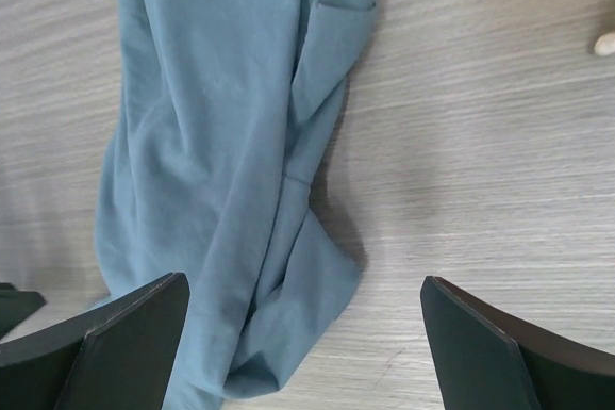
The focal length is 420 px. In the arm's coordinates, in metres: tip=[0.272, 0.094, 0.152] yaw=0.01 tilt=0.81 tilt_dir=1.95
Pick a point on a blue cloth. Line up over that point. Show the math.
Blue cloth: at (237, 63)
Spot straight below the gripper: (379, 235)
Error right in the image ≈ -0.084 m
Error up in the image ≈ 0.108 m
Image right, in the arm's axes = (cos(yaw), sin(yaw)) = (cos(0.01), sin(0.01)) = (1.000, 0.010)
Image up, in the arm's axes = (-sin(yaw), cos(yaw)) = (-0.010, 1.000)
Move = error right × image right + error up × image up = -0.084 × (1.000, 0.010) + 0.108 × (-0.010, 1.000) = (-0.085, 0.107) m
Goal = tip + move = (0.272, 0.094) + (-0.085, 0.107) = (0.187, 0.201) m
Length of the move = √((-0.085)² + 0.107²) = 0.137 m
Lined up before the move (within 0.02 m)? 0.137 ≥ 0.02, so no
